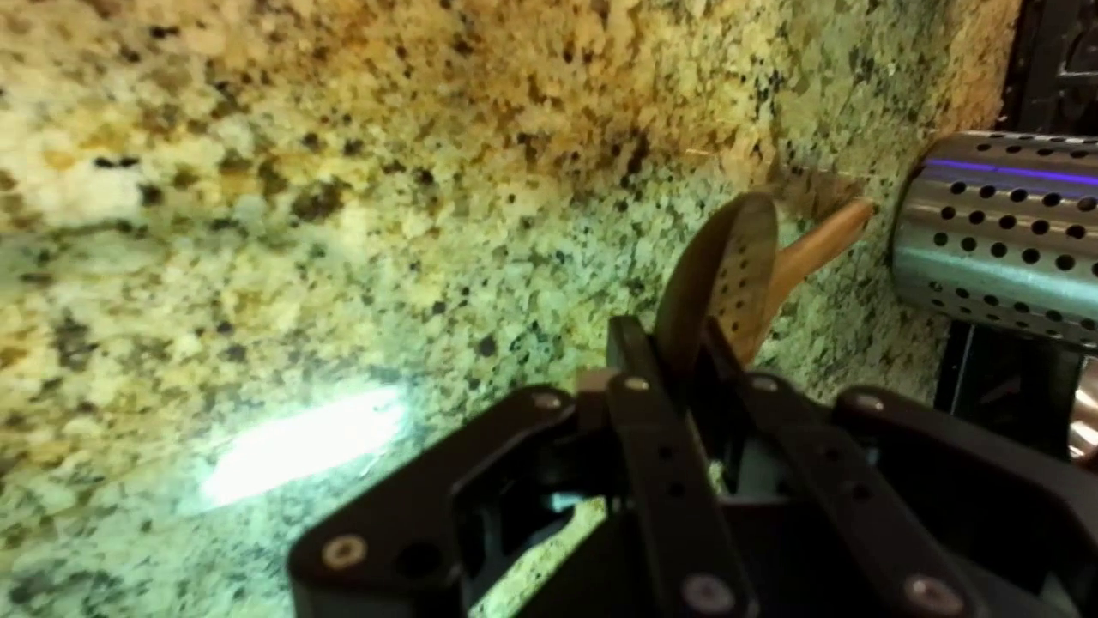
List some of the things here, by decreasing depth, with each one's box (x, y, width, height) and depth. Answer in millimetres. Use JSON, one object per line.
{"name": "black stove", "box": [934, 0, 164, 459], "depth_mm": 498}
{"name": "perforated metal utensil holder", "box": [892, 132, 206, 216], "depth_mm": 343}

